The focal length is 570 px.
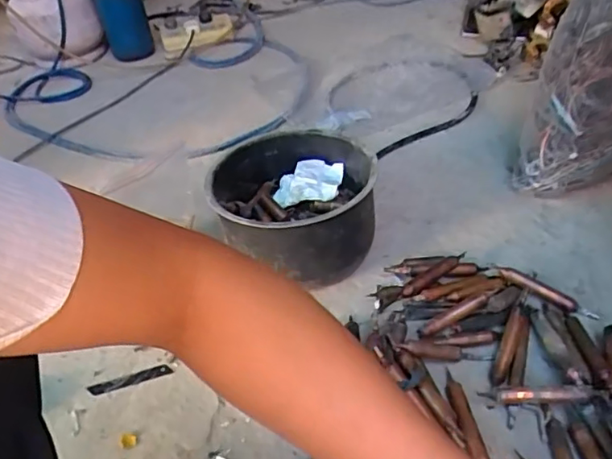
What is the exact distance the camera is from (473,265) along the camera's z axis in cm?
77.8

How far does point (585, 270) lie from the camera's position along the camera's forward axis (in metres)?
0.763

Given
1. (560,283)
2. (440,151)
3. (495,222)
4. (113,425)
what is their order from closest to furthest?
(113,425), (560,283), (495,222), (440,151)

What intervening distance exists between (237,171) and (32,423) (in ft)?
2.019

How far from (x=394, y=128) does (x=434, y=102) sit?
0.113 m

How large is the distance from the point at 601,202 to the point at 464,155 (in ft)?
0.774

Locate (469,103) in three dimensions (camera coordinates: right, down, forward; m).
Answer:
(0.322, -0.247, 1.105)

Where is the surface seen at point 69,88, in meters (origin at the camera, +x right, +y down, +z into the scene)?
(-0.534, -0.318, 1.300)

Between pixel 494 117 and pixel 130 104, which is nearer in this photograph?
pixel 494 117

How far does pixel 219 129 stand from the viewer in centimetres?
126.8

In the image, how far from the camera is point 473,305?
70.6 centimetres

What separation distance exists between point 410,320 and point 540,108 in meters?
0.387

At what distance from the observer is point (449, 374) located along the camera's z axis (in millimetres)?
683

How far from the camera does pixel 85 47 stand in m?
1.352

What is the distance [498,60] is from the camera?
1.187 m

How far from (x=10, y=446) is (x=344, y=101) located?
102.8 cm

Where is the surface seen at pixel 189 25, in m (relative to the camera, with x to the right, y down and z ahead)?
(-0.288, -0.506, 1.417)

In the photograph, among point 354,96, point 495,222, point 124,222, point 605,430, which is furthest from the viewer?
point 354,96

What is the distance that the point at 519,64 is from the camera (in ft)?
3.967

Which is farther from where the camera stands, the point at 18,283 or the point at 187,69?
the point at 187,69

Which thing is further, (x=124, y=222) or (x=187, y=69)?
(x=187, y=69)

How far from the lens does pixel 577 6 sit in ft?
2.280

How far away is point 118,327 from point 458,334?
20.57 inches
